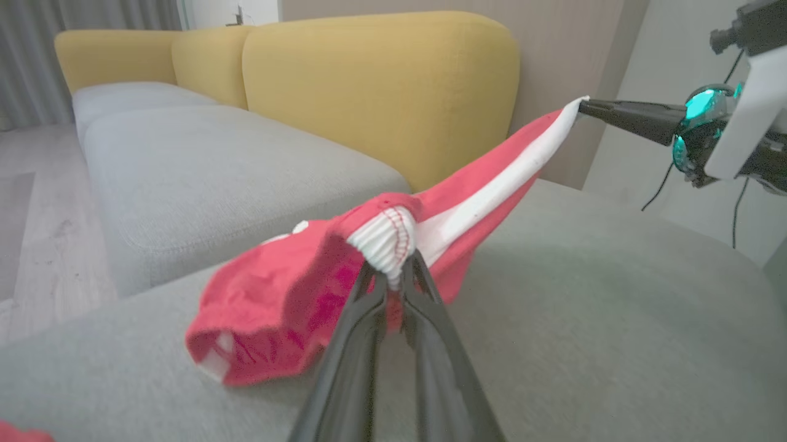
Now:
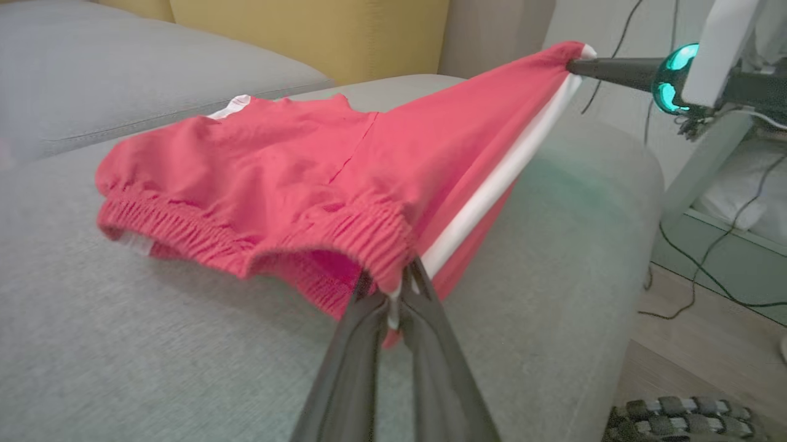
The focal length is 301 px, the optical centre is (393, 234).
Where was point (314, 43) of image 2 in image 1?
[384, 140]
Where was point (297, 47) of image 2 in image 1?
[366, 141]
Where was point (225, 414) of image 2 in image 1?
out of view
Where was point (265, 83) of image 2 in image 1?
[349, 186]
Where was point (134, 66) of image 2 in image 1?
[227, 167]
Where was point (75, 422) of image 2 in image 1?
out of view
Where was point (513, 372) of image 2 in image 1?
out of view
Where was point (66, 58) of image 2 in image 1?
[161, 151]
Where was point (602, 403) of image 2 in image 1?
out of view
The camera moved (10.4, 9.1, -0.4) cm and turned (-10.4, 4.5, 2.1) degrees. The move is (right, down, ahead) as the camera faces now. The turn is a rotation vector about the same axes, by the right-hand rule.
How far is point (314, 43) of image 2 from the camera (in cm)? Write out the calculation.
Match in image 1: (384, 140)
Lens distortion: small
Without the rotation = (384, 140) rotated by (10.4, -4.5, -2.1) degrees = (354, 76)
Disparity in x = 354 - 314 = 40 px
Pixels from centre = 354 - 393 = -39 px
Depth = (focal length * move right - pixels from centre * move ahead) / disparity = (301 * 10.4 - (-39) * (-0.4)) / 40 = (3130.4 - 15.6) / 40 = 3114.8 / 40 = 77.9 cm
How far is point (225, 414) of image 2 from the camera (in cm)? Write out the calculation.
Match in image 1: out of view, so can't triangulate
Depth ~ 12.4 cm
